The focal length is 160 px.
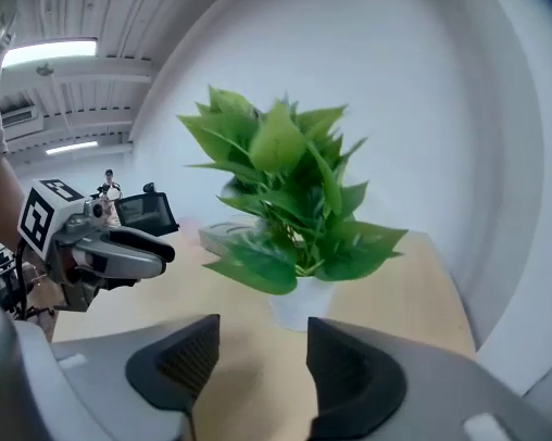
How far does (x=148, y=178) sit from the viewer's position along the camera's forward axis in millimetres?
2606

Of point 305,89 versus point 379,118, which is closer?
point 379,118

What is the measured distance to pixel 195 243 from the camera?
51.6cm

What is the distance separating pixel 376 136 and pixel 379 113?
0.310 feet

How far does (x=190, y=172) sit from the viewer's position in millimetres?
1506

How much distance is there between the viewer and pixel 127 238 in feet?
0.523

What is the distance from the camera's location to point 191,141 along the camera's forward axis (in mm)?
1387

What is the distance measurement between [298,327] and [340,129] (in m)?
0.759

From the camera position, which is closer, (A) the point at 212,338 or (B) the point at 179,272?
(A) the point at 212,338

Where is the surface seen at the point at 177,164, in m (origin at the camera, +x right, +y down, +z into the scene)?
(-1.098, -0.659, 1.657)

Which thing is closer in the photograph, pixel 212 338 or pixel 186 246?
pixel 212 338

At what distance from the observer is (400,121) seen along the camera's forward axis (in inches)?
20.01

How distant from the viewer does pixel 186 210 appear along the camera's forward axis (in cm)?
175.0

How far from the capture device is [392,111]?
1.688ft

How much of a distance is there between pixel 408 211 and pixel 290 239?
2.096 ft

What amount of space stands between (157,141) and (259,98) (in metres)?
2.006

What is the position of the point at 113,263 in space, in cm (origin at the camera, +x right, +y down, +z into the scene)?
(-15.4, 3.7, 11.1)
